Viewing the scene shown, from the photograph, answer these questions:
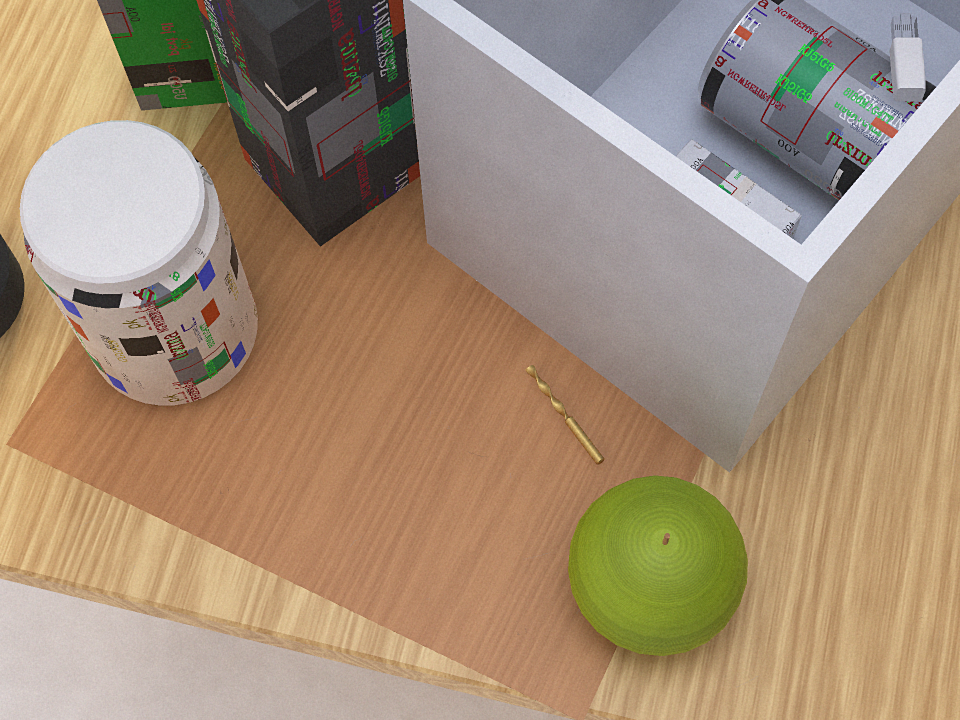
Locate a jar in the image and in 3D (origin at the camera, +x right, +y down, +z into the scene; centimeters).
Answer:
(140, 260), at (-14.5, -4.3, 67.4)

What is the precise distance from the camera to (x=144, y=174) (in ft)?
2.264

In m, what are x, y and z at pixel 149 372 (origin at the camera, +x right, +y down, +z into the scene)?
(-0.159, 0.006, 0.756)

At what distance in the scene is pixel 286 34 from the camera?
2.177ft

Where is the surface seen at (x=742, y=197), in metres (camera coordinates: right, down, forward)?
(0.135, -0.084, 0.810)

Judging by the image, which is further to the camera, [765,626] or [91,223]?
[765,626]

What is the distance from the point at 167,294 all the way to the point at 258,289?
13.9 centimetres

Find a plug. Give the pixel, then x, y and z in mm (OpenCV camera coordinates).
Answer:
(907, 59), at (210, -147, 772)

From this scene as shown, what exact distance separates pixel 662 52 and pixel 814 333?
0.241 metres

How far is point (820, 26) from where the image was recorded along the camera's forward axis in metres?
0.797

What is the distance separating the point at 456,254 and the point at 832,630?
26.7 centimetres

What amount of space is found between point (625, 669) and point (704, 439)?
119 millimetres

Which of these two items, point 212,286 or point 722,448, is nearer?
point 212,286

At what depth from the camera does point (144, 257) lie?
2.212ft

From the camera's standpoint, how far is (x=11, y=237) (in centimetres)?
84.2

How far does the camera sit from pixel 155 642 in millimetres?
1400

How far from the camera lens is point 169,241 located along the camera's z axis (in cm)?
67.7

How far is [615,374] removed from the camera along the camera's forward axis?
791 millimetres
